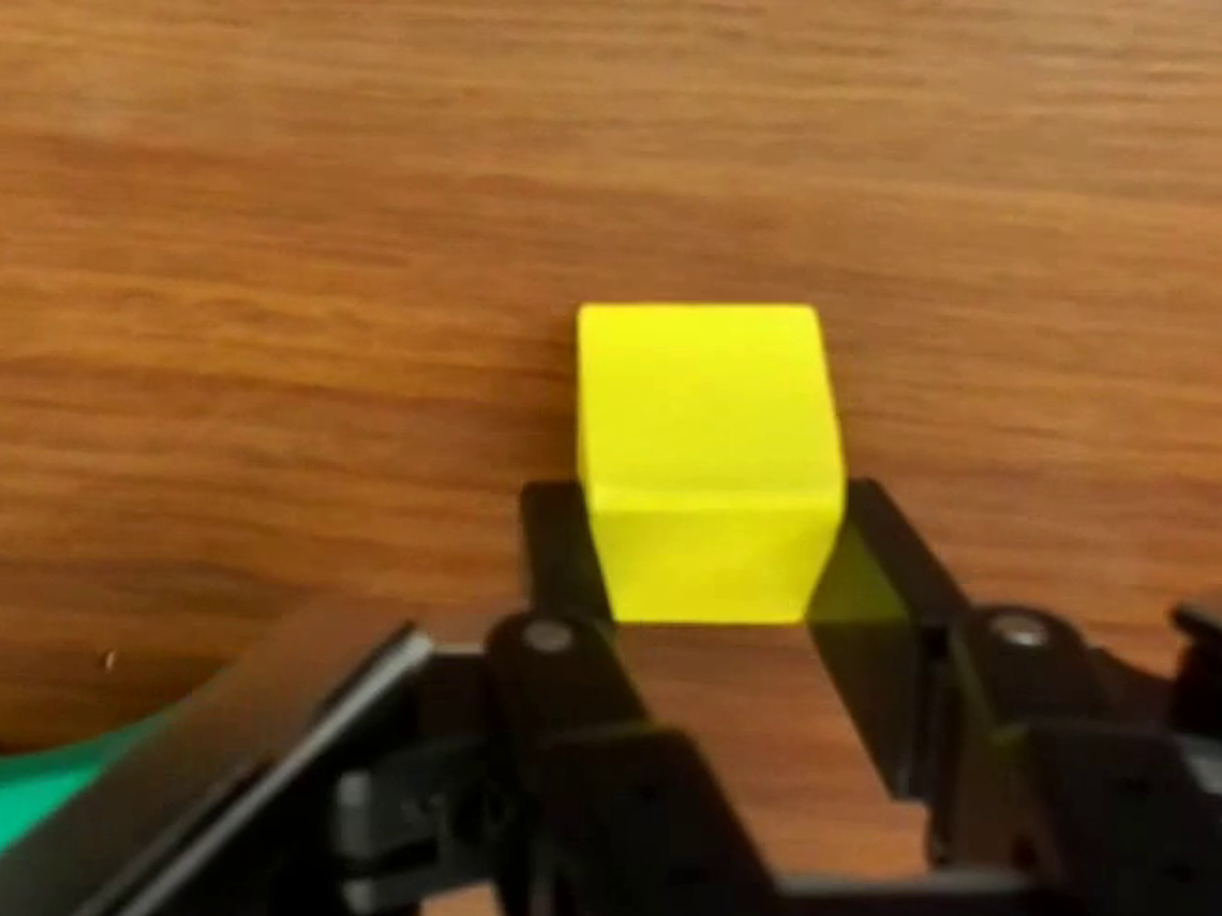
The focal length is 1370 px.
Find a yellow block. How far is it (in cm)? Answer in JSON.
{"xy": [709, 422], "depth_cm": 16.2}
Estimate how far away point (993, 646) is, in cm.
12.6
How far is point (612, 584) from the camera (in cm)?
16.5
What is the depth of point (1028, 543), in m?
0.181
